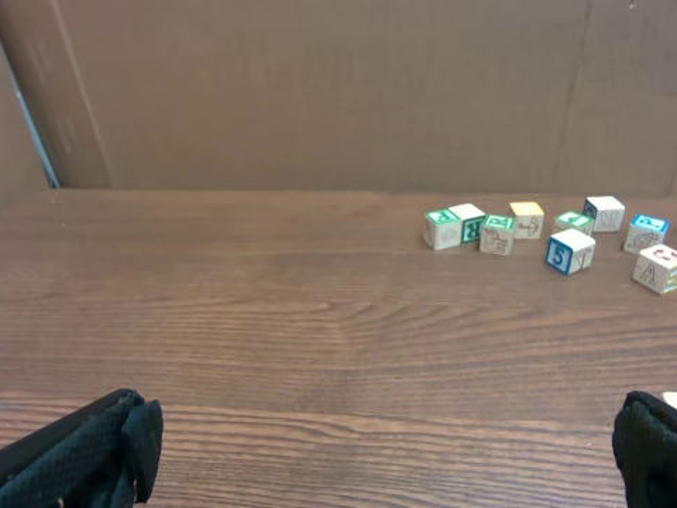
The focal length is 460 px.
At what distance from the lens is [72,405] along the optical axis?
0.325 meters

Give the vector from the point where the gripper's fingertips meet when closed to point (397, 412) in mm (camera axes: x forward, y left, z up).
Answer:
(202, -33, -70)

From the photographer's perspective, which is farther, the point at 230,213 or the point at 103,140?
the point at 103,140

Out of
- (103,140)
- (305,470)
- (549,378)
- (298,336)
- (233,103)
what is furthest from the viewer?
(103,140)

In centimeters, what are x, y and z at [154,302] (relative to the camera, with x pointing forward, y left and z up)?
(42.4, 16.5, -4.4)

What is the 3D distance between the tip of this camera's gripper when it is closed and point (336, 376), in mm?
242

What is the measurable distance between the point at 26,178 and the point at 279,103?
39.2 centimetres

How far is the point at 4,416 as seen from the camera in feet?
1.051

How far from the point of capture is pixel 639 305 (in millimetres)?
373

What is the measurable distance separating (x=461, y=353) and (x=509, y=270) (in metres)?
0.130

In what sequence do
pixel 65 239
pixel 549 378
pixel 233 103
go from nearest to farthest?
pixel 549 378, pixel 65 239, pixel 233 103

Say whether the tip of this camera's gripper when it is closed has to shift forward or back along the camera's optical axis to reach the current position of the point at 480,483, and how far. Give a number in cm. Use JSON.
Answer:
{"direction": "forward", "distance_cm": 15.5}

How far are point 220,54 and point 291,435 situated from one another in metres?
0.481

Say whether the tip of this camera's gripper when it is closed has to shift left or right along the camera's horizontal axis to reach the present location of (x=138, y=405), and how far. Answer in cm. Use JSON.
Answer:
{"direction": "left", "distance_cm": 4.7}

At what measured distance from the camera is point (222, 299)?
1.382 ft

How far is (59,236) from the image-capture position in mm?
553

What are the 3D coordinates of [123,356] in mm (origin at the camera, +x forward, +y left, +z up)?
(365, 165, -79)

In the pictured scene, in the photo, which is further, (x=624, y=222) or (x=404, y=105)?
(x=404, y=105)

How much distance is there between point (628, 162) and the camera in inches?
21.49

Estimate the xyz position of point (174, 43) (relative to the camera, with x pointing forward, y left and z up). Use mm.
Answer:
(588, 205, 264)

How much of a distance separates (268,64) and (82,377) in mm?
411

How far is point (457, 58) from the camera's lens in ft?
1.728

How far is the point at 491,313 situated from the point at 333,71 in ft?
1.175

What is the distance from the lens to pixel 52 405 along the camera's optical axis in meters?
0.326

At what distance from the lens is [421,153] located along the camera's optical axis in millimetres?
593

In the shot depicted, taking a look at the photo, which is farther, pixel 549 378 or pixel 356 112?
pixel 356 112

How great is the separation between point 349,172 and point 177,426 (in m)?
0.413
